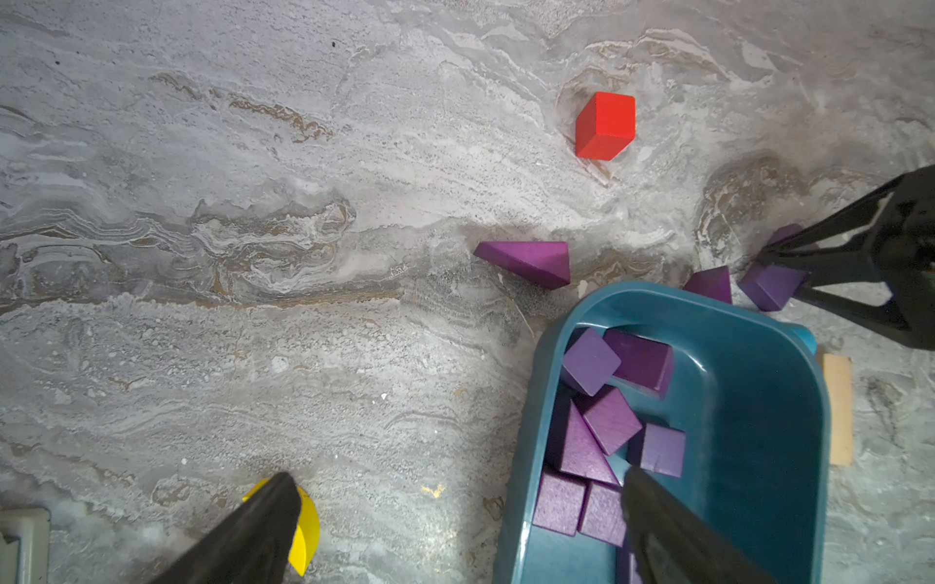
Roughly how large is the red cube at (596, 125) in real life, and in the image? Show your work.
Actual span: about 4.0 cm
Edges: (575, 124), (635, 128)
Apparent span = sqrt((635 - 575)^2 + (128 - 124)^2) = 60 px
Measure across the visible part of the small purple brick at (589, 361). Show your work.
Actual span: about 3.4 cm
Edges: (569, 385), (607, 343)
Apparent span = sqrt((607 - 569)^2 + (385 - 343)^2) = 57 px
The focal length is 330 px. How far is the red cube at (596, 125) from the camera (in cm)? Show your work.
Distance from the camera = focal length * actual span / apparent span = 330 * 4.0 / 60 = 22.0 cm
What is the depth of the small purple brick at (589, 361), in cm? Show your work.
Distance from the camera = focal length * actual span / apparent span = 330 * 3.4 / 57 = 19.7 cm
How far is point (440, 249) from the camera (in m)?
0.230
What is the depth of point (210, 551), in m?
0.066
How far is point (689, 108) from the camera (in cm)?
26.5
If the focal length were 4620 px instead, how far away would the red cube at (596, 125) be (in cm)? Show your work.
Distance from the camera = focal length * actual span / apparent span = 4620 * 4.0 / 60 = 308.0 cm
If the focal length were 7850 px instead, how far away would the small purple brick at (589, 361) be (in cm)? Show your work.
Distance from the camera = focal length * actual span / apparent span = 7850 * 3.4 / 57 = 468.2 cm
